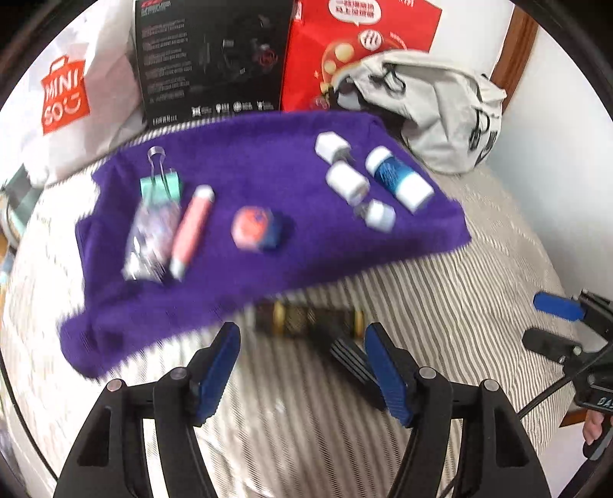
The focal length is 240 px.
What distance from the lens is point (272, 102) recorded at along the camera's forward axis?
296 millimetres

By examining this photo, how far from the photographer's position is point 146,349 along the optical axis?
5.28 inches

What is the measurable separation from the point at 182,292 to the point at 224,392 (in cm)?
7.0

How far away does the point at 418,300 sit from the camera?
0.185 meters

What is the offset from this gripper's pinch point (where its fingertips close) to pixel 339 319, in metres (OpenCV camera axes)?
(0.025, 0.002, 0.028)

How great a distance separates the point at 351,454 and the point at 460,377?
112mm

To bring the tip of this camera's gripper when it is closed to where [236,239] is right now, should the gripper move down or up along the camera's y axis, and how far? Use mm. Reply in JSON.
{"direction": "up", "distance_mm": 54}

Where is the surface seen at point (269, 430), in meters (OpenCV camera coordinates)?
(-0.022, 0.106, 0.123)

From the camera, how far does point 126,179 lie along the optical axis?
0.182 metres

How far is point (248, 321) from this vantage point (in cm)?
15.9

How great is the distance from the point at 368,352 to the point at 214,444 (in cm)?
11.6

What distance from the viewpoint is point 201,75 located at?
22.2 cm

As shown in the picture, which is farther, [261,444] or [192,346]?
[192,346]

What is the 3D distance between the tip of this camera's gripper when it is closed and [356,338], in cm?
5.0

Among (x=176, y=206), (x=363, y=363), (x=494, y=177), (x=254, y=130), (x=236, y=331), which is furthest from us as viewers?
(x=494, y=177)

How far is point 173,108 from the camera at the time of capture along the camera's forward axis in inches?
9.95

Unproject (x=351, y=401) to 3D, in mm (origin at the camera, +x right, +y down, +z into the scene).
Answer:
(33, 93, 139)

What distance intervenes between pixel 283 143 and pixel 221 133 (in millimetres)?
76

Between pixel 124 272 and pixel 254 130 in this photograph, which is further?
pixel 254 130

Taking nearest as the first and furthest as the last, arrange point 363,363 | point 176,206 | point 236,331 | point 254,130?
point 236,331 → point 363,363 → point 176,206 → point 254,130

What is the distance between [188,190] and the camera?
20.5cm

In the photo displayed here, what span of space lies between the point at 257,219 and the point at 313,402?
5.39 inches

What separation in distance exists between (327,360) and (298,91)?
34.6cm

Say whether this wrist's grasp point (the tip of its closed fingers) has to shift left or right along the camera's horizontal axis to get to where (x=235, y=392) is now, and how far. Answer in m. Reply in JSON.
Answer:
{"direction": "left", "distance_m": 0.044}

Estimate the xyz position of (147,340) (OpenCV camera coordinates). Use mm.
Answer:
(-107, 51, 130)

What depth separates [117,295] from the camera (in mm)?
120

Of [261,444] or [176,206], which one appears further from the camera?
[176,206]
